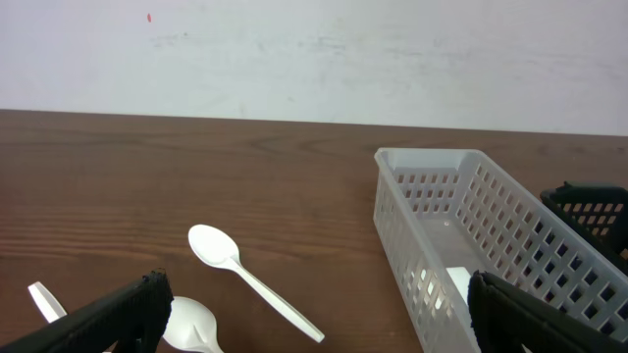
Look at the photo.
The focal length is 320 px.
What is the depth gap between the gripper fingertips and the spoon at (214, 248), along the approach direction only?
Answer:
18.0 centimetres.
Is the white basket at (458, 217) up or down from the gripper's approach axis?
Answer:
Down.
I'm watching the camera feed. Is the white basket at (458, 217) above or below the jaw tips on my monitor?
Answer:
Above.
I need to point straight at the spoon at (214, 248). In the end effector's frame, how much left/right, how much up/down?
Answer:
Left by 10.1 centimetres, down by 13.0 centimetres.
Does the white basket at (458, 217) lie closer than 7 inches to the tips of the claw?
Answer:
Nope.
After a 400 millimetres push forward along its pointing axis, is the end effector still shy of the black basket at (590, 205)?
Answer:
Nope.
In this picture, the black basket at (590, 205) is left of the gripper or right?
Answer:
Right.
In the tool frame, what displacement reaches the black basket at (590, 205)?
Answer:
Right by 29.1 centimetres, down by 10.3 centimetres, forward by 21.8 centimetres.
